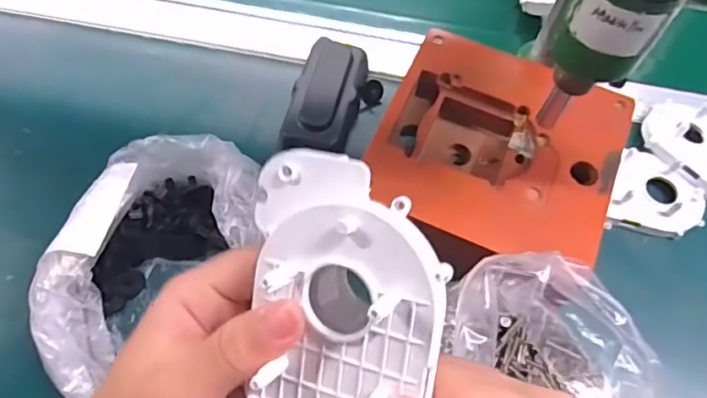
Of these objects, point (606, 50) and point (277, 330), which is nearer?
point (277, 330)

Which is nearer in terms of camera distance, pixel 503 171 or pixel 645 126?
pixel 503 171

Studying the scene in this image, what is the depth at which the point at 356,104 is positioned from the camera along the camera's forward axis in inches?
18.37

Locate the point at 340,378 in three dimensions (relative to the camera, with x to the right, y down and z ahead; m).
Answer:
(-0.004, 0.060, 0.199)

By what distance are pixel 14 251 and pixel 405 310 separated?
13.24 inches

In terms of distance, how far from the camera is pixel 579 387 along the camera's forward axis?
302mm

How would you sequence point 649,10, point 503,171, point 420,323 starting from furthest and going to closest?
point 503,171
point 649,10
point 420,323

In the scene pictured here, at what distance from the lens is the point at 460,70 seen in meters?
0.415

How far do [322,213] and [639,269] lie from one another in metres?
0.321

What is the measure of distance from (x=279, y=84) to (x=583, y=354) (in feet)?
0.968

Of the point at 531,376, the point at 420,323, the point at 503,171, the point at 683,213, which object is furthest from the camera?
the point at 683,213

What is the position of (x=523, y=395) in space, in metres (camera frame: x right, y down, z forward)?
(0.054, 0.063, 0.192)

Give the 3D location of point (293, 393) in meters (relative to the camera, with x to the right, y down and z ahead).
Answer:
(-0.021, 0.068, 0.207)

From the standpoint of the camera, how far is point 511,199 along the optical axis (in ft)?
1.208

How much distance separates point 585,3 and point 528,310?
0.152 meters

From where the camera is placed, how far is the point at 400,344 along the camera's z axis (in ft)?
0.618

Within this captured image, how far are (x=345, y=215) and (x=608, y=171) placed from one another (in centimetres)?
25.3

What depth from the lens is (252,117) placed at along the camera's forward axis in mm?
458

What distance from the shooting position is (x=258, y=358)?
19.8cm

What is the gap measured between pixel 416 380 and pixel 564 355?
152mm

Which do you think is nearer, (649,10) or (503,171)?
(649,10)

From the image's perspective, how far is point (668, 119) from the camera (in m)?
0.471

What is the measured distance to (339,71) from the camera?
1.522 feet
